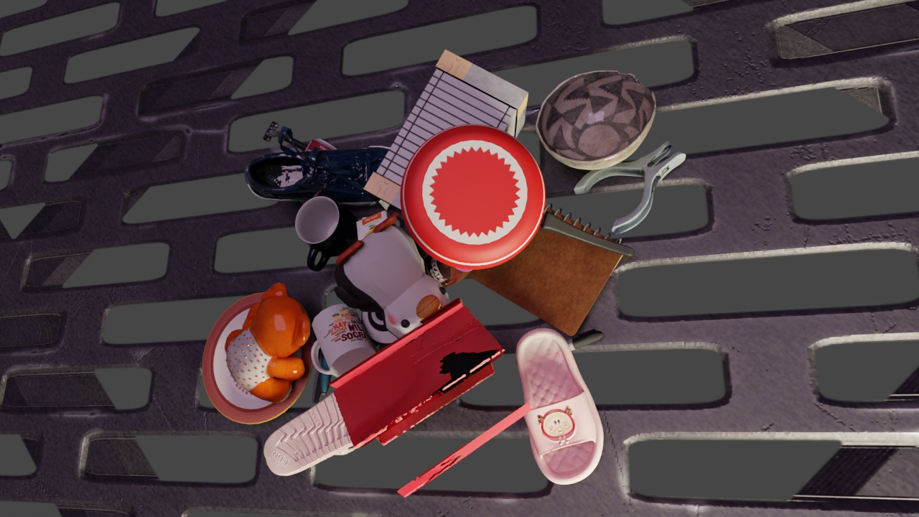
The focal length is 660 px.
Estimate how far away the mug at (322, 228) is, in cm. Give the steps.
Edges: (320, 195), (320, 270)
Physical span across the line of sight ~ 12.8 cm
Span in pixels = 270 - 195 = 75 px
Depth = focal length * physical span / span in pixels = 660 * 12.8 / 75 = 112.6 cm
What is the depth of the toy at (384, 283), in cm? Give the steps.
Edges: (356, 241), (415, 327)
Physical span across the line of sight ~ 15.7 cm
Span in pixels = sqrt((415 - 356)**2 + (327 - 241)**2) = 104 px
Depth = focal length * physical span / span in pixels = 660 * 15.7 / 104 = 99.6 cm
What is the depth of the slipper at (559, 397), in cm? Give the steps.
Edges: (540, 329), (578, 482)
Physical span across the line of sight ~ 22.7 cm
Span in pixels = sqrt((578 - 540)**2 + (482 - 329)**2) = 158 px
Depth = focal length * physical span / span in pixels = 660 * 22.7 / 158 = 94.8 cm
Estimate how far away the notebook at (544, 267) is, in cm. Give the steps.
Edges: (473, 270), (578, 332)
Physical span across the line of sight ~ 19.1 cm
Span in pixels = sqrt((578 - 473)**2 + (332 - 270)**2) = 122 px
Depth = focal length * physical span / span in pixels = 660 * 19.1 / 122 = 103.3 cm
